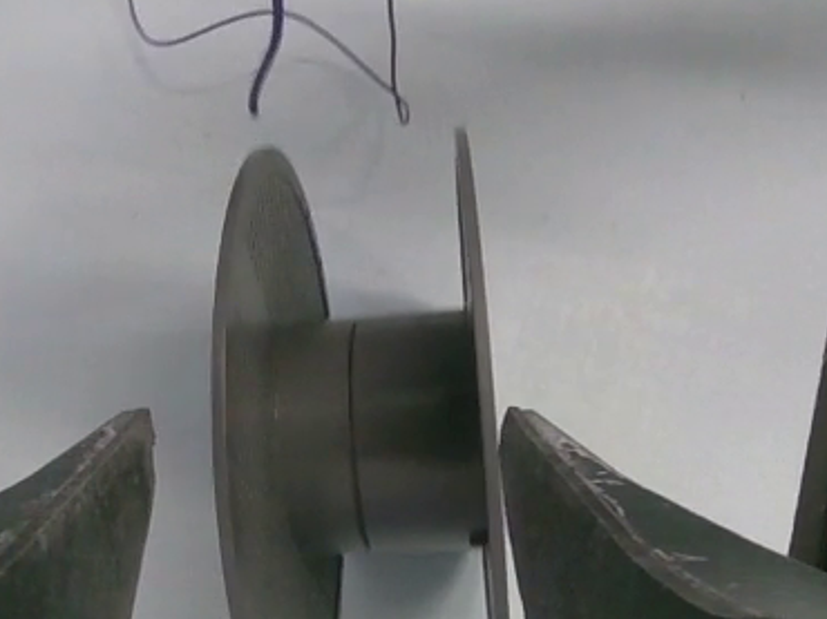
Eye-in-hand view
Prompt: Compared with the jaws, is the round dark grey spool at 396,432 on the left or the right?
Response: right

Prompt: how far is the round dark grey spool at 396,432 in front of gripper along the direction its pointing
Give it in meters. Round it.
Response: 0.07 m

